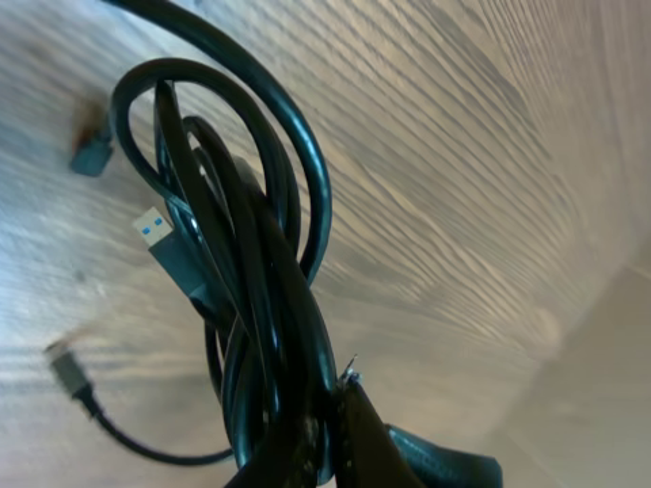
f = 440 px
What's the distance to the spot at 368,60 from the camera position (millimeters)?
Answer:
248 mm
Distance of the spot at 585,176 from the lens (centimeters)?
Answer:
49.2 cm
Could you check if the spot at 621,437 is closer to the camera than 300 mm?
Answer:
no
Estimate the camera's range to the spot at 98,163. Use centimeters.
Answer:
19.5 cm
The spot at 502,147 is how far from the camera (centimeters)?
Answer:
36.8 cm
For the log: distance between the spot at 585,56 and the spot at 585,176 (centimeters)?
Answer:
16.5 cm
